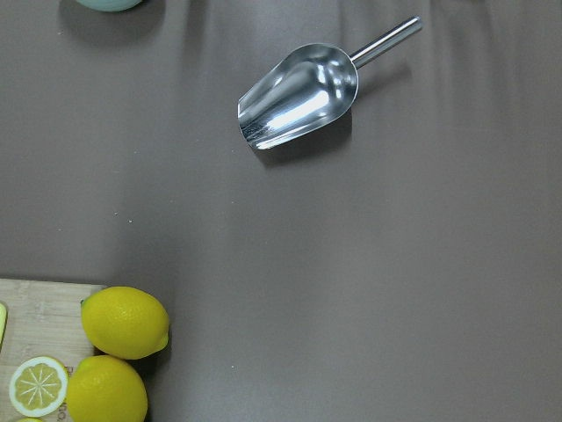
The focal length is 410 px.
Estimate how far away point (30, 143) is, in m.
0.481
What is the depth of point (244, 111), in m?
0.479
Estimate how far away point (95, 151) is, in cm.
48.2
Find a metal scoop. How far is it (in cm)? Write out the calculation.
Pixel: (309, 90)
Edge pixels: (239, 122), (400, 41)
Size in the image = √((400 − 239)² + (122 − 41)²) = 180 px
Actual size ≈ 21.1 cm
Distance from the camera = focal length × actual size ÷ size in the image = 410 × 21.1 ÷ 180 = 48.1 cm
